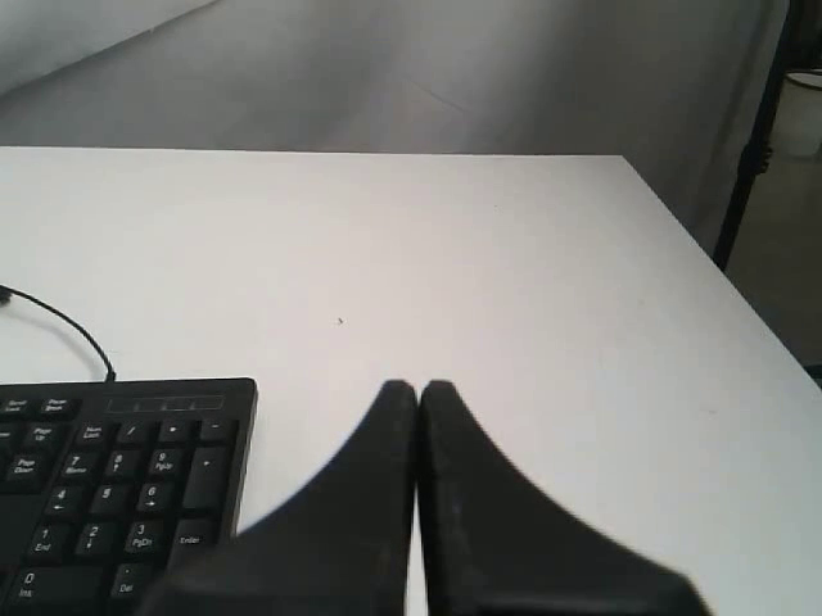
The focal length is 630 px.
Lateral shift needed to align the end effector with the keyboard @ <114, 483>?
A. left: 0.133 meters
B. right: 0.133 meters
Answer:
A. left: 0.133 meters
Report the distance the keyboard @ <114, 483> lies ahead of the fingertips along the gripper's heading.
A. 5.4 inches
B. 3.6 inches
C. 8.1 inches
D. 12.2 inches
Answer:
A. 5.4 inches
